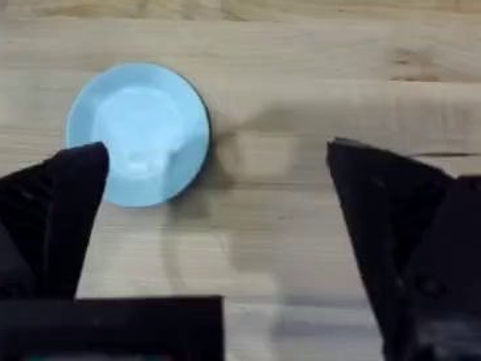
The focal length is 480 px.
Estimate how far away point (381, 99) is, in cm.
38.5
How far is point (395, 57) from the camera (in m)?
0.387
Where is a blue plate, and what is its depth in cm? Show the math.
Pixel: (139, 134)
Edges: (98, 74), (185, 189)
Span in the image = sqrt((185 - 98)**2 + (189 - 74)**2) = 144 px
Real span ~ 11.6 cm
Depth = focal length * real span / span in the image = 480 * 11.6 / 144 = 38.7 cm
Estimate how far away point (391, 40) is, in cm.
38.9
